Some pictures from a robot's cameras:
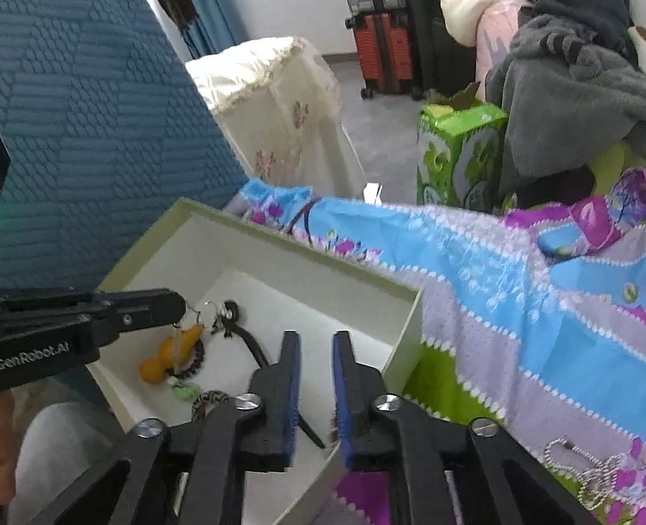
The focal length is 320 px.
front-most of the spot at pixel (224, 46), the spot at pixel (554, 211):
spot at pixel (554, 211)
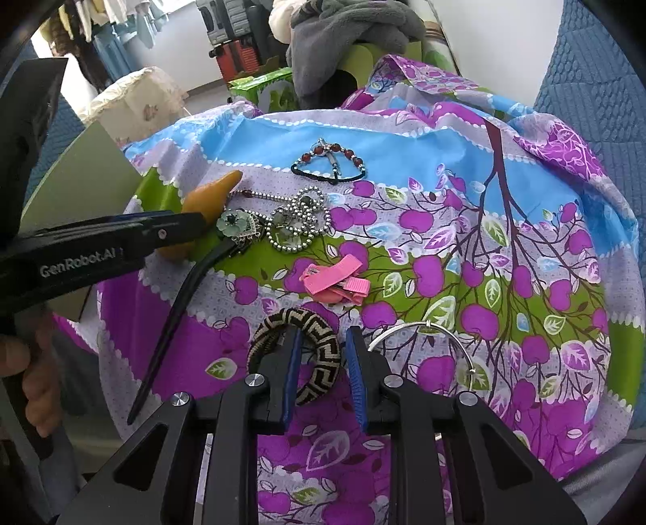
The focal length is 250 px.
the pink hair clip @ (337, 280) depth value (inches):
5.0
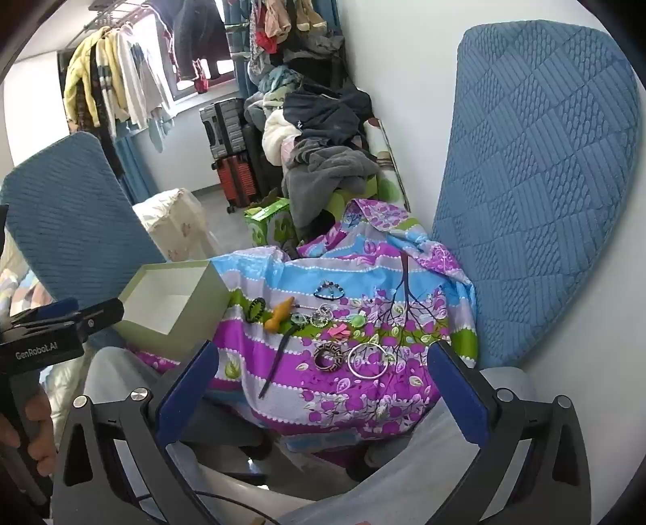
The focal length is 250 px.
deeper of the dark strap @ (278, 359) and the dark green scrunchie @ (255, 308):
dark green scrunchie
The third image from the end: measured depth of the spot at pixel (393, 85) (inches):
50.3
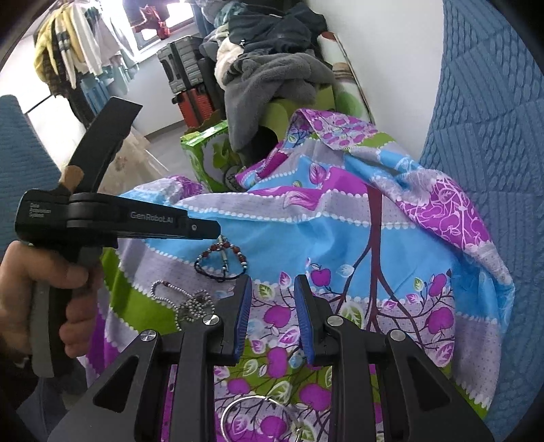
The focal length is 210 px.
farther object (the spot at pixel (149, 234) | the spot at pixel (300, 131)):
spot at pixel (300, 131)
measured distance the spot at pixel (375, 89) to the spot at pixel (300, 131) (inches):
9.8
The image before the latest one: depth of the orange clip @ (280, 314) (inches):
17.2
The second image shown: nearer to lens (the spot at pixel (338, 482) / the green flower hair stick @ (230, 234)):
spot at pixel (338, 482)
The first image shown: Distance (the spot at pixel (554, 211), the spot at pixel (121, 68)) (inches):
25.7
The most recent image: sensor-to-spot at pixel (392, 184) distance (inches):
8.2
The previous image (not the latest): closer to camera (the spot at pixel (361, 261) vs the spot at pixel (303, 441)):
spot at pixel (303, 441)
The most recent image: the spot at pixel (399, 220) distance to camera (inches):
7.2
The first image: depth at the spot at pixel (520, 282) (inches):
9.5
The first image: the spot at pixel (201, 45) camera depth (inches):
67.1
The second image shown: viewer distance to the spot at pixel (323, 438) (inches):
4.0
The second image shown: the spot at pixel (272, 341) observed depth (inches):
4.8
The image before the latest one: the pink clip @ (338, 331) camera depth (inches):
16.0
